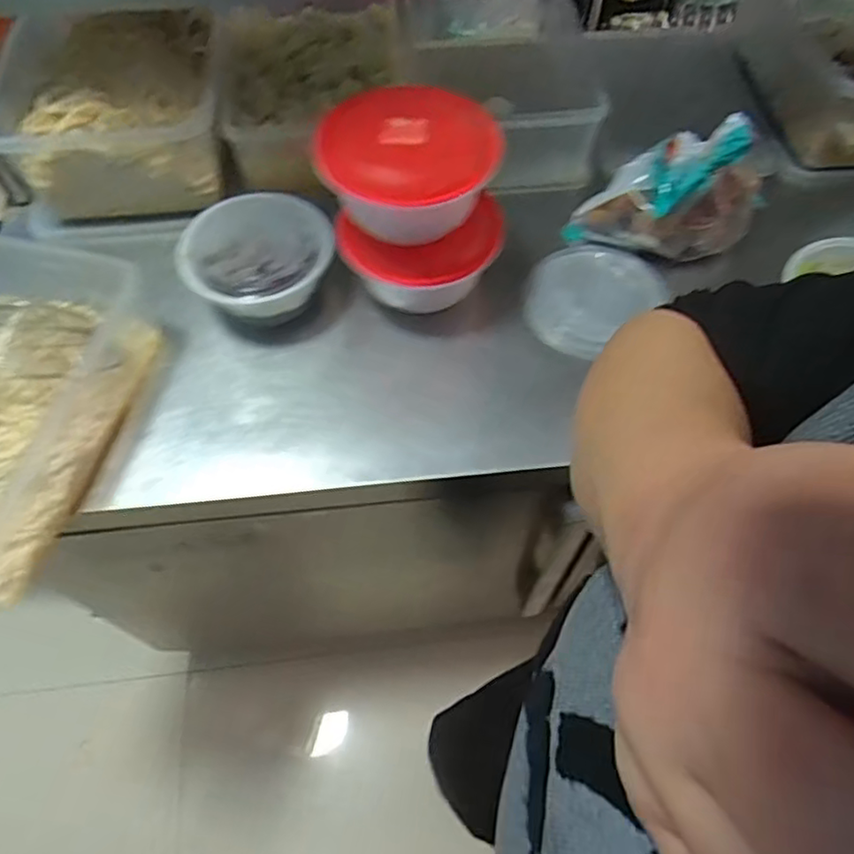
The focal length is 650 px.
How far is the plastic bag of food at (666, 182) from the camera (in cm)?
75.2
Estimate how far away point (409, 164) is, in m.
0.624
